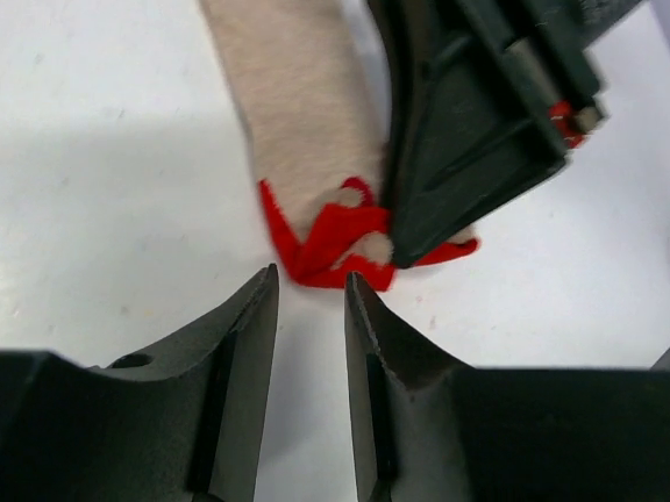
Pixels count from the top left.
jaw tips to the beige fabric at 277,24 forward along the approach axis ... 139mm
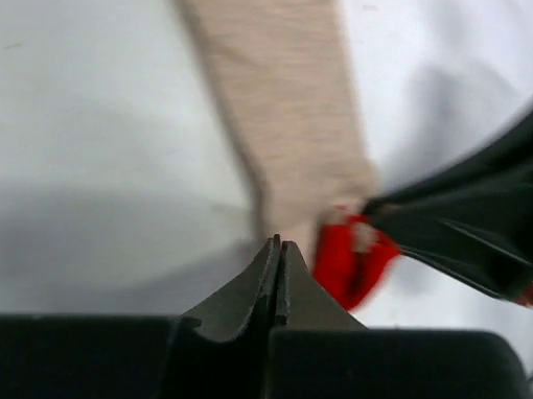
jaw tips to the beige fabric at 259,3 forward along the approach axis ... 86mm
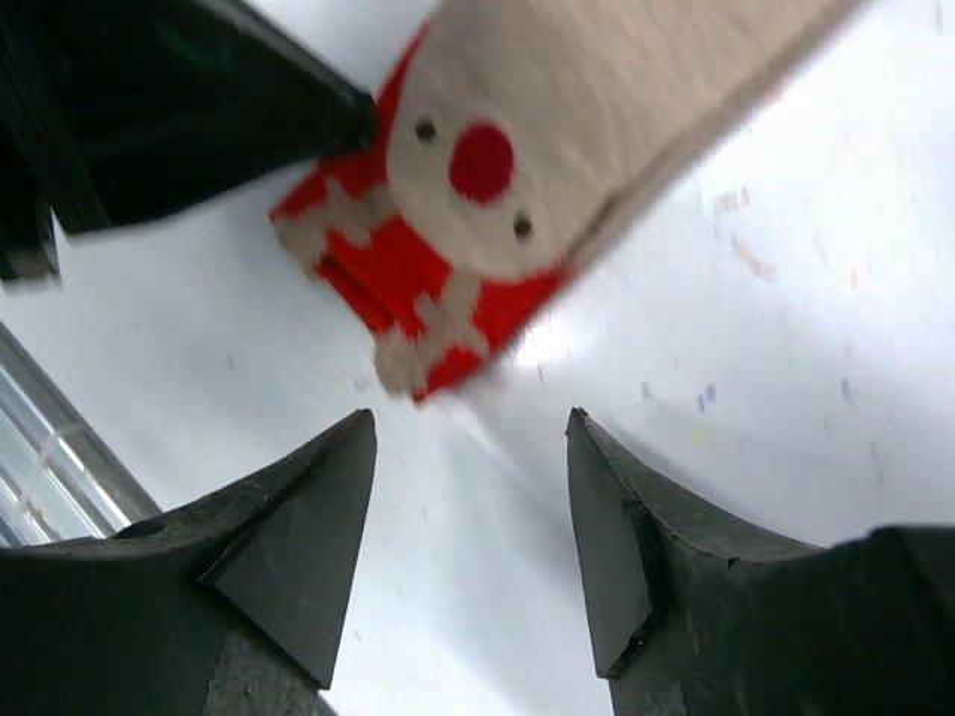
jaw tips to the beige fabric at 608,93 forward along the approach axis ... 65mm
